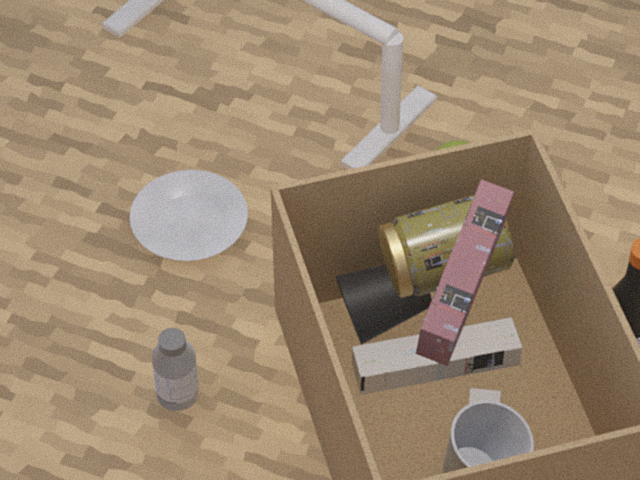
Tell me the distance between the bottle at (175,371) and the plate at (188,215). No need to be exact. Use a full sentence.
Answer: The straight-line distance between the bottle at (175,371) and the plate at (188,215) is 29 cm.
From the camera, how far is the point at (1,219)? No need to be exact. Use a full sentence.
Answer: In camera coordinates, the point at (1,219) has a depth of 234 cm.
the depth at the bottle at (175,371)? No need to be exact. Use a full sentence.
Answer: The estimated depth of the bottle at (175,371) from the camera is 210 cm.
Between the point at (126,344) and the box at (412,369), how far is it? No need to be exact. Use a full sentence.
Answer: The actual distance between the box at (412,369) and the point at (126,344) is close to 33 cm.
